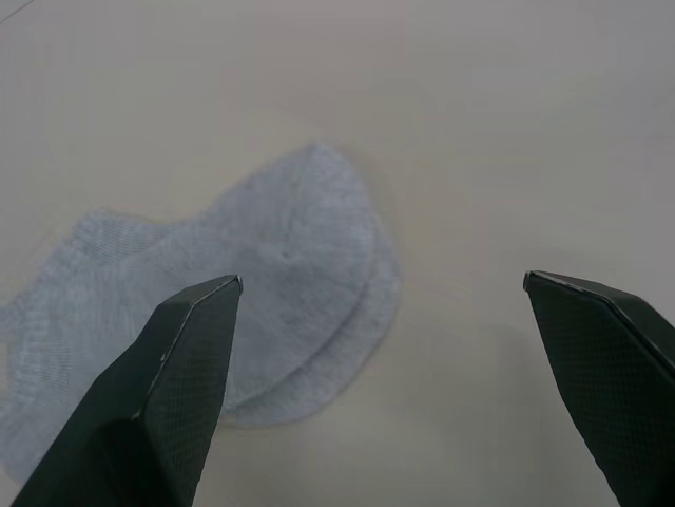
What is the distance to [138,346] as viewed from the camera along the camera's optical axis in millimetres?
65

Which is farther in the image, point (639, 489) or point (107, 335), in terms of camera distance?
point (107, 335)

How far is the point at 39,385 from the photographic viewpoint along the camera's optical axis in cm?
14.7

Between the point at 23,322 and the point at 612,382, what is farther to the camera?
the point at 23,322

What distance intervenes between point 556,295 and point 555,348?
13 mm

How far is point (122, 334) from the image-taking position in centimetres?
14.2

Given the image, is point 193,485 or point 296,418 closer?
point 193,485

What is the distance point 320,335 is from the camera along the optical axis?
0.118 metres

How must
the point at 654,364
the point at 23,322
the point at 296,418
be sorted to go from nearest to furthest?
1. the point at 654,364
2. the point at 296,418
3. the point at 23,322

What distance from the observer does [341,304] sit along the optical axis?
0.118m

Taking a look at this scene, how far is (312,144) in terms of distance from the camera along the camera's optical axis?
0.457 feet

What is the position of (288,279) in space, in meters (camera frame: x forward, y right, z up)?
(0.123, -0.014, -0.008)

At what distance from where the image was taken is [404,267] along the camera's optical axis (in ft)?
0.397

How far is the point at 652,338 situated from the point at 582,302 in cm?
1.4

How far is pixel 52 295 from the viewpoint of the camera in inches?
6.43

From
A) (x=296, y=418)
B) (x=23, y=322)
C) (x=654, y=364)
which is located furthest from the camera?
(x=23, y=322)

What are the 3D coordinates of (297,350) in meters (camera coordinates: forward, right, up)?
(0.118, -0.011, -0.028)

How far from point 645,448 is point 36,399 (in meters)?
0.176

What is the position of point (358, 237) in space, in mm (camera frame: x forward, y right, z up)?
(120, 6, 4)

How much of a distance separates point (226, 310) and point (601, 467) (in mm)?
77

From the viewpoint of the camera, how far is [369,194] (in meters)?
0.131

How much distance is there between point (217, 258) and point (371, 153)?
2.43 inches
